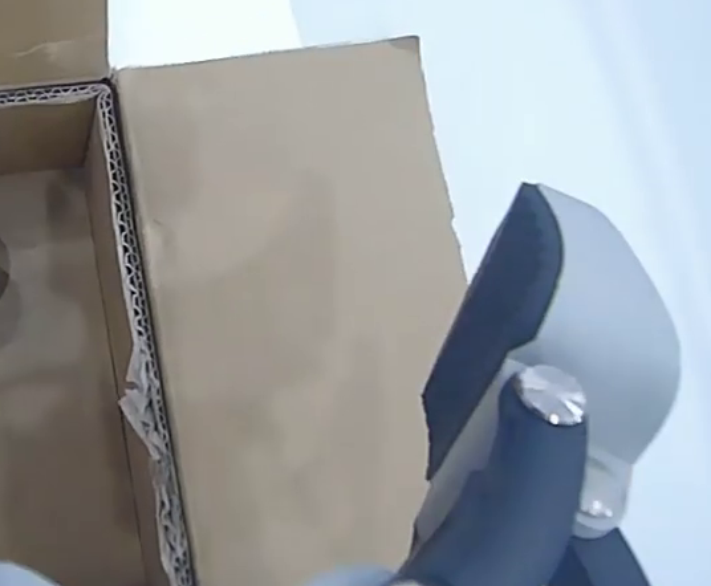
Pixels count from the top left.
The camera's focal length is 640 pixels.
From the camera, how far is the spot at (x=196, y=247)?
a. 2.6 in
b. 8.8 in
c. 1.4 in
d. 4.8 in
b
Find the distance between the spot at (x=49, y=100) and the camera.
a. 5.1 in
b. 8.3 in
b
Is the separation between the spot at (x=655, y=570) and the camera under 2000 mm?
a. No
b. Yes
b
